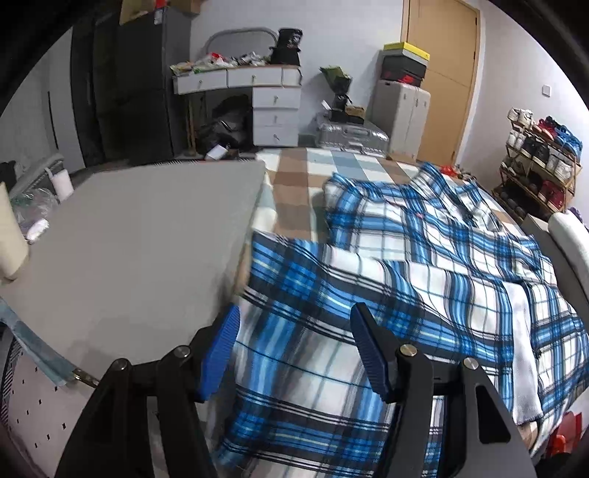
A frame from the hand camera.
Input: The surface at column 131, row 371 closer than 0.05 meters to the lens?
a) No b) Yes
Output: a) No
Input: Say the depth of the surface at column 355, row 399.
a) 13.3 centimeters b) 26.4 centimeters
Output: a) 13.3 centimeters
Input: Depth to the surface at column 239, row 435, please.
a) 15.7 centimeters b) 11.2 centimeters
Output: b) 11.2 centimeters
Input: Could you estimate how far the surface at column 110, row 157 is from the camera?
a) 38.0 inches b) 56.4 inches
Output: b) 56.4 inches
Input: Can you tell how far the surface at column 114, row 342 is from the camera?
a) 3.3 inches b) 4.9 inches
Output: b) 4.9 inches
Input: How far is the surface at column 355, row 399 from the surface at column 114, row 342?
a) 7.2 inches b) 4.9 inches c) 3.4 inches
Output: a) 7.2 inches
